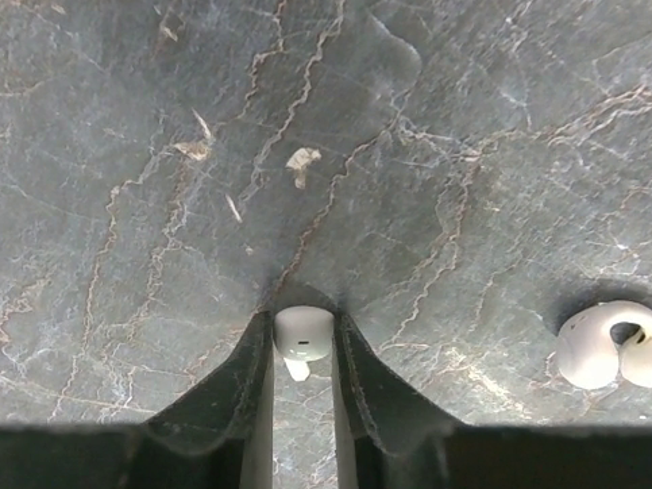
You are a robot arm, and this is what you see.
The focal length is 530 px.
the surface at (490, 118) z-depth:
4 inches.
the surface at (288, 486) distance from viewpoint:
9 inches.
camera range to the surface at (361, 89):
4 inches.
d(the surface at (361, 89), the surface at (288, 486)):
7 inches.
